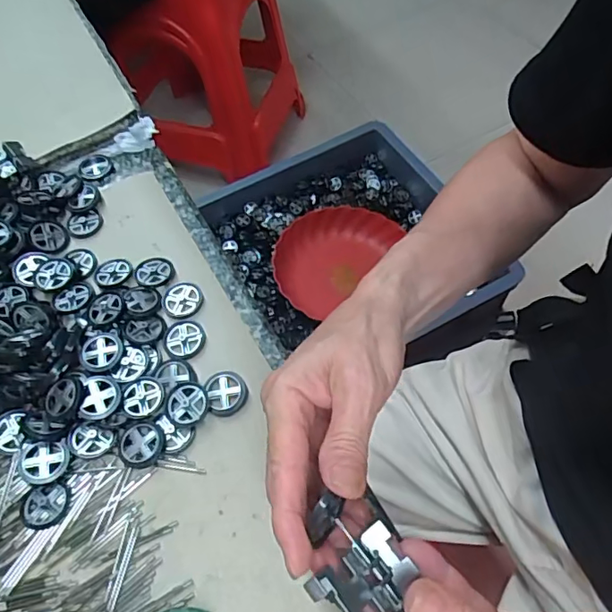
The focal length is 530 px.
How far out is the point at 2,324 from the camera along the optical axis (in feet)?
1.17

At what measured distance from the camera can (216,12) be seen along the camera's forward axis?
1.09 meters

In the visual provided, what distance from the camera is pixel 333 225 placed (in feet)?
3.05

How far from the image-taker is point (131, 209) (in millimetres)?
423

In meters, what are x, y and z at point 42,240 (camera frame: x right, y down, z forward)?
(-0.198, -0.049, 0.400)

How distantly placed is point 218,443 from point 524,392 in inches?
9.60

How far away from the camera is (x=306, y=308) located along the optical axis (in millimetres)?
845

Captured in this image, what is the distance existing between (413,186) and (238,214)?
0.32m

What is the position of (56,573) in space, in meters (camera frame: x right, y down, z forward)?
(-0.134, 0.144, 0.287)

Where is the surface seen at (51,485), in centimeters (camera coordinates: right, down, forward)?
(-14.6, 10.3, 30.5)

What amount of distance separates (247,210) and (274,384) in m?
0.72

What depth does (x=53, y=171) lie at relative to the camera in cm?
44.2

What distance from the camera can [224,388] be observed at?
0.33 metres

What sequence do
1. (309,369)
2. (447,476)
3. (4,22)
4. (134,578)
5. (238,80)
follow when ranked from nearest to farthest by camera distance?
(309,369)
(134,578)
(447,476)
(4,22)
(238,80)

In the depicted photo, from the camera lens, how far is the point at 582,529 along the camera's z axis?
34.7 centimetres

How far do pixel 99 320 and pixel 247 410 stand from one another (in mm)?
119

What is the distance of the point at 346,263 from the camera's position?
910 millimetres

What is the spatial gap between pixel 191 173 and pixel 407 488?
1082 millimetres

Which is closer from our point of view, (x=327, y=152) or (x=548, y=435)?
(x=548, y=435)

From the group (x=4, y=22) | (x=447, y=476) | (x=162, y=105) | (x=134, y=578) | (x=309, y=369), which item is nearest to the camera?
(x=309, y=369)

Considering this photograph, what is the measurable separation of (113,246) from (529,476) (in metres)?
0.36

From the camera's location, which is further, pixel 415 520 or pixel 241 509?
pixel 415 520
